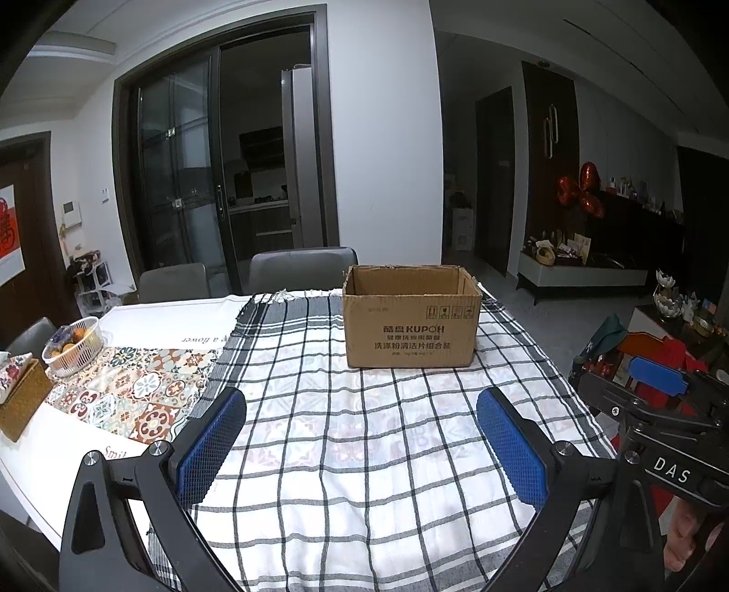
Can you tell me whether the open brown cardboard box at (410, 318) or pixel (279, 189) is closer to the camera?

the open brown cardboard box at (410, 318)

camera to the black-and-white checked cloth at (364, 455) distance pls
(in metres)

0.348 metres

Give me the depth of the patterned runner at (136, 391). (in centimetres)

44.7 centimetres

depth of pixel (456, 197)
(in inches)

133.4 inches

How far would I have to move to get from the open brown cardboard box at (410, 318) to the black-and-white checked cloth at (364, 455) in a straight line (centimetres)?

22.7 centimetres

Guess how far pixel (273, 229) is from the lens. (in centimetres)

337.1 centimetres

